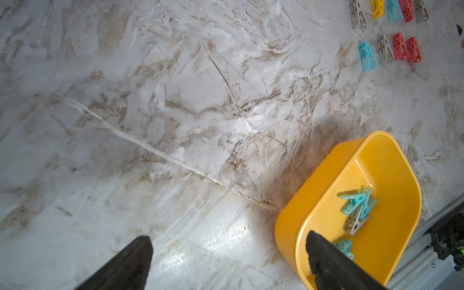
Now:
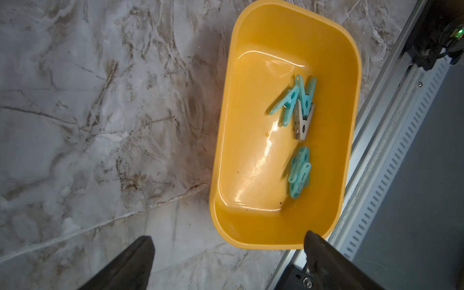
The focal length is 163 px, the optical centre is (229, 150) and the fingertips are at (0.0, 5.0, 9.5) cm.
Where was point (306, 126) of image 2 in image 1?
[358, 227]
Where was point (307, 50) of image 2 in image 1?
[383, 179]
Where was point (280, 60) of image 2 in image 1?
[360, 170]
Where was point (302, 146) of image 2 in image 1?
[347, 239]
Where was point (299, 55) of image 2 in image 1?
[374, 177]
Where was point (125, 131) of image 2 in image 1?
[256, 129]
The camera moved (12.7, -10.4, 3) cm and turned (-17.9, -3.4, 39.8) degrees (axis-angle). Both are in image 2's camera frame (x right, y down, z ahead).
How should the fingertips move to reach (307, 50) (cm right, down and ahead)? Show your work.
Match in image 1: (383, 179)
Lens distortion: small
Corrected for the turn = (383, 179) rotated by (17.9, 3.4, -39.8) degrees = (380, 4)
Parallax in x = 380 − 307 = 73 px
Pixels from centre = 380 − 229 = 151 px
Depth = (focal length × move right − pixels from centre × move ahead) / parallax = (163 × 12.7 − 151 × 3) / 73 = (2070.1 − 453) / 73 = 1617.1 / 73 = 22.2 cm
Right of the camera ≈ 10.7 cm
Down from the camera ≈ -12.7 cm
From the fingertips = (right, down, depth) − fingertips = (10.7, -12.7, 22.2) − (0.0, 5.0, 9.5) = (10.7, -17.7, 12.7) cm
Between the fingers? no
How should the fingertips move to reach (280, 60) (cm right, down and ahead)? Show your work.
Match in image 1: (360, 170)
Lens distortion: small
Corrected for the turn = (360, 170) rotated by (17.9, 3.4, -39.8) degrees = (352, 15)
Parallax in x = 352 − 280 = 72 px
Pixels from centre = 352 − 229 = 123 px
Depth = (focal length × move right − pixels from centre × move ahead) / parallax = (163 × 12.7 − 123 × 3) / 72 = (2070.1 − 369) / 72 = 1701.1 / 72 = 23.6 cm
Right of the camera ≈ 7.3 cm
Down from the camera ≈ -12.1 cm
From the fingertips = (right, down, depth) − fingertips = (7.3, -12.1, 23.6) − (0.0, 5.0, 9.5) = (7.3, -17.1, 14.1) cm
Between the fingers? no
